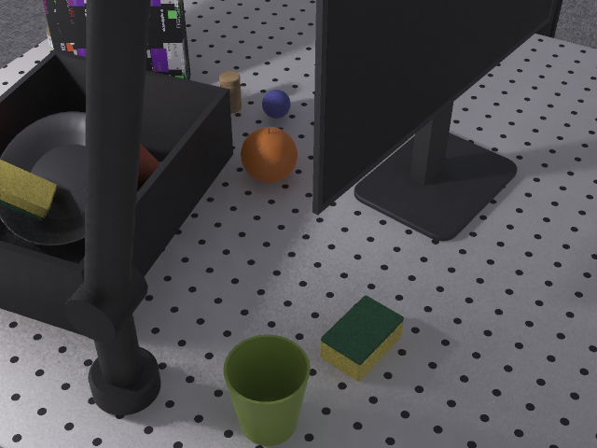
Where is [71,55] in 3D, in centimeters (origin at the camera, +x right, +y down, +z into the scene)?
(-35.0, -26.0, 129.0)

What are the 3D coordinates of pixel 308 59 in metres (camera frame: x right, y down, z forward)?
(0.018, -0.297, 1.509)

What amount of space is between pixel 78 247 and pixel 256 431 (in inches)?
15.92

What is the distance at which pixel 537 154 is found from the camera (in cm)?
130.4

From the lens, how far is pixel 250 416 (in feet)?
2.863

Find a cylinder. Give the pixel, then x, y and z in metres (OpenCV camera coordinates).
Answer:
[234, 87], at (-0.103, -0.221, 1.350)

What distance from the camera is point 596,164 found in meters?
1.285

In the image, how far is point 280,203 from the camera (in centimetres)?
121.8

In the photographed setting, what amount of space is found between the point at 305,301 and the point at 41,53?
2.527ft

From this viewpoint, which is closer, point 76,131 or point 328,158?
point 328,158

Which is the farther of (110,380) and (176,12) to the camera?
(176,12)

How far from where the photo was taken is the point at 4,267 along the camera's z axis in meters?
1.001

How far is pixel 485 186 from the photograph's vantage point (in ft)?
4.041

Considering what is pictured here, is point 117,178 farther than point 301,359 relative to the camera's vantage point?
No

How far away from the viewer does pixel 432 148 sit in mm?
1198

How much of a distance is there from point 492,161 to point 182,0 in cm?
56.0

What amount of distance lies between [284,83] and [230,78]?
13.3 cm

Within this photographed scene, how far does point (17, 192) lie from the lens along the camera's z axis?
1.076 meters

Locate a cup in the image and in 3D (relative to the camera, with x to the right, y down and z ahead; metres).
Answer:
(267,381), at (-0.035, 0.178, 0.946)
